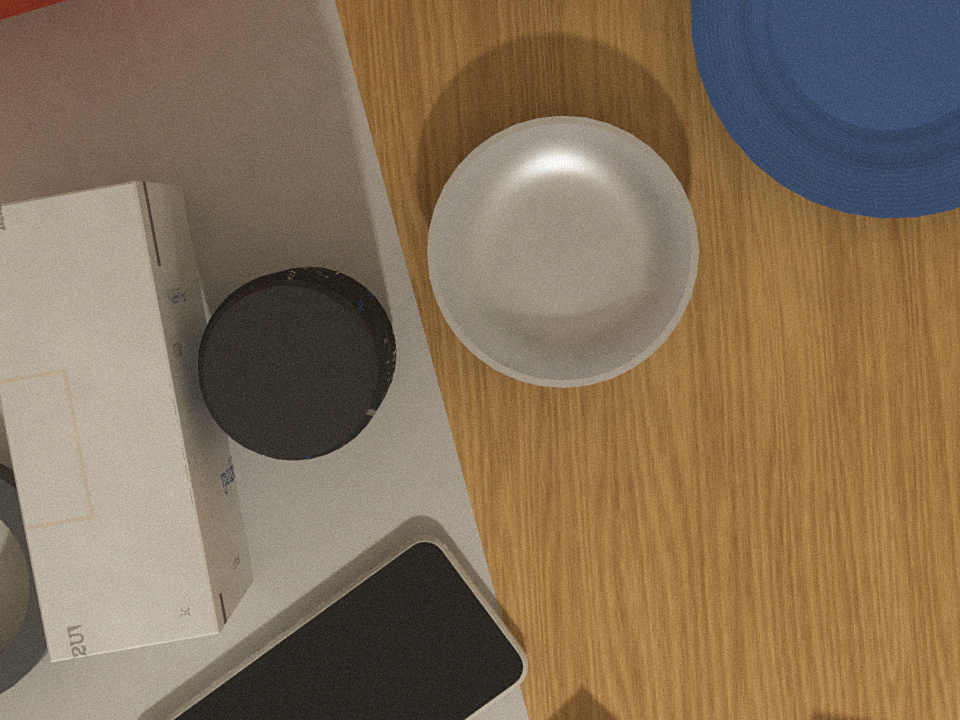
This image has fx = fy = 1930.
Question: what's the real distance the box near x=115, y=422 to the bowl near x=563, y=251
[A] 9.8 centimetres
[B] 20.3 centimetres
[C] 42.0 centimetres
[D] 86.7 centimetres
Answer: B

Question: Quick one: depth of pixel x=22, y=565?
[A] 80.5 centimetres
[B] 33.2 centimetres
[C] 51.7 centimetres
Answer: A

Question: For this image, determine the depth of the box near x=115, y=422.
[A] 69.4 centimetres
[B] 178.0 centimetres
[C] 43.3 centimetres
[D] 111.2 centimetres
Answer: A

